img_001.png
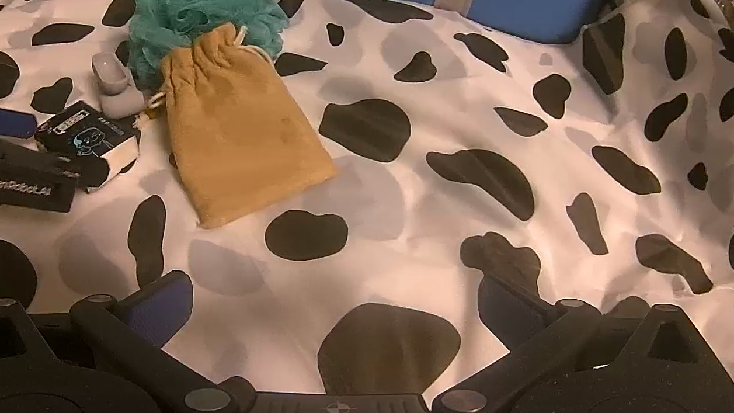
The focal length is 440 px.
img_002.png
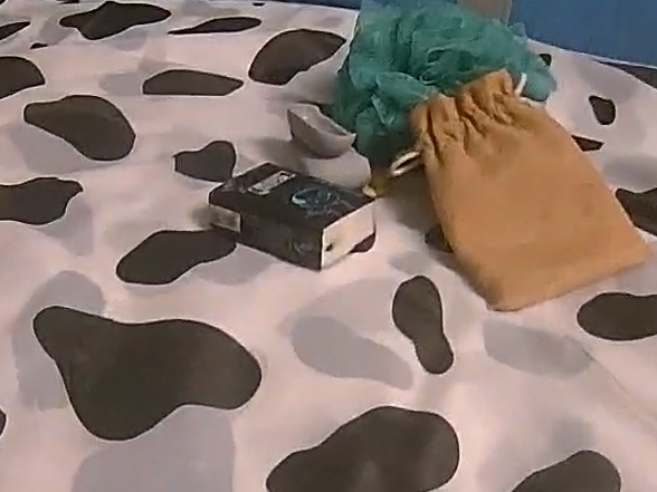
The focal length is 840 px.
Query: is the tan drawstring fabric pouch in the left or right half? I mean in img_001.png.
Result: left
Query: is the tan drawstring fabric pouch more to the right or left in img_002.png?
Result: right
